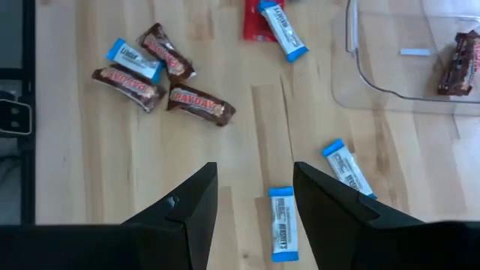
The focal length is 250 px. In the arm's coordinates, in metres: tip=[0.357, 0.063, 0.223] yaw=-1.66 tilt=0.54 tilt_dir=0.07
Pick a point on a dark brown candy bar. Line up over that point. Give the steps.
Dark brown candy bar: pixel (189, 100)
Spot straight below the gripper: (262, 176)
Error right in the image ≈ -0.097 m
Error up in the image ≈ 0.101 m
Image right, in the arm's axes = (cos(yaw), sin(yaw)) = (cos(-1.66), sin(-1.66)) = (-0.089, -0.996)
Image up, in the arm's axes = (-sin(yaw), cos(yaw)) = (0.996, -0.089)
Move = error right × image right + error up × image up = -0.097 × (-0.089, -0.996) + 0.101 × (0.996, -0.089) = (0.109, 0.088) m
New position = tip + move = (0.357, 0.063) + (0.109, 0.088) = (0.466, 0.151) m
Length of the move = √(0.109² + 0.088²) = 0.140 m
Lined up before the move (within 0.02 m)? 0.140 ≥ 0.02, so no
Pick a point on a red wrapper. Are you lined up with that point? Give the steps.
Red wrapper: pixel (257, 31)
Spot straight below the gripper: (262, 176)
Error right in the image ≈ -0.006 m
Error up in the image ≈ 0.208 m
Image right, in the arm's axes = (cos(yaw), sin(yaw)) = (cos(-1.66), sin(-1.66)) = (-0.089, -0.996)
Image up, in the arm's axes = (-sin(yaw), cos(yaw)) = (0.996, -0.089)
Move = error right × image right + error up × image up = -0.006 × (-0.089, -0.996) + 0.208 × (0.996, -0.089) = (0.208, -0.013) m
New position = tip + move = (0.357, 0.063) + (0.208, -0.013) = (0.565, 0.050) m
Length of the move = √(0.208² + (-0.013)²) = 0.208 m
Lined up (within 0.02 m)? 0.208 ≥ 0.02, so no
